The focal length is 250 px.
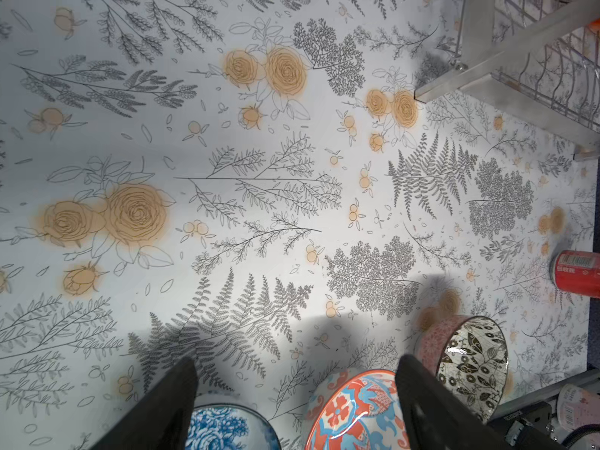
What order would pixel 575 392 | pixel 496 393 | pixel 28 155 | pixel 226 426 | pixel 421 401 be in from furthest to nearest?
pixel 575 392
pixel 496 393
pixel 226 426
pixel 28 155
pixel 421 401

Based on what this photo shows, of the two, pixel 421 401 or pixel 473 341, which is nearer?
pixel 421 401

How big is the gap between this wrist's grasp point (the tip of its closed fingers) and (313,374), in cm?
18.8

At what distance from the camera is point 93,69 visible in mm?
175

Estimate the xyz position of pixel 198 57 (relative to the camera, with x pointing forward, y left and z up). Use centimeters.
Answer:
(20.3, 8.3, 12.8)

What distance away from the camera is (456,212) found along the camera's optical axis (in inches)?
13.23

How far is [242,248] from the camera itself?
22.3 centimetres

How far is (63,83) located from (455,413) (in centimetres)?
26.4

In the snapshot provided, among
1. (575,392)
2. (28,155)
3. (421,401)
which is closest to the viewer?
(421,401)

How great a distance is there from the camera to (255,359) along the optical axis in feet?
0.76

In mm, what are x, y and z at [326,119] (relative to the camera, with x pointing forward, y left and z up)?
(253, -26, 99)

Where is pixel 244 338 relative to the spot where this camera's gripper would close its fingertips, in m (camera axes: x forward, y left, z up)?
(0.131, 0.048, -0.045)

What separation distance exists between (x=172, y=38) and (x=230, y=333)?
9.11 inches

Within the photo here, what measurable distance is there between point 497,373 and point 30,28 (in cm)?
51.3

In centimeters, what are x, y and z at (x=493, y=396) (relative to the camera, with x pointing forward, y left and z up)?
(29.5, -22.0, -18.3)

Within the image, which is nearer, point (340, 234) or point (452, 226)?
point (340, 234)

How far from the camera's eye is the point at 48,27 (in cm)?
16.4

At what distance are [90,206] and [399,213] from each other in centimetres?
29.1

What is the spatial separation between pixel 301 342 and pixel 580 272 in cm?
45.2

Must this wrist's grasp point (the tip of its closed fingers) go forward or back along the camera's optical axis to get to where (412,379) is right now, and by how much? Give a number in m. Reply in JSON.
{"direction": "back", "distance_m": 0.017}

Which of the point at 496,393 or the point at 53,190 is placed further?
the point at 496,393

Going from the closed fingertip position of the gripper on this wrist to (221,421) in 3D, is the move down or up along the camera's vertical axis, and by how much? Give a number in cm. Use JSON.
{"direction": "down", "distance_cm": 10.3}

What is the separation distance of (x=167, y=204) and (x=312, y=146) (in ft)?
0.46

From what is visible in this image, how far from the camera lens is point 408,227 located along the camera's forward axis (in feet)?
0.99

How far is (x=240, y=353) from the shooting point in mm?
226

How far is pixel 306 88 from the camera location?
24.3 cm

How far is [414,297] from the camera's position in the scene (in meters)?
0.31
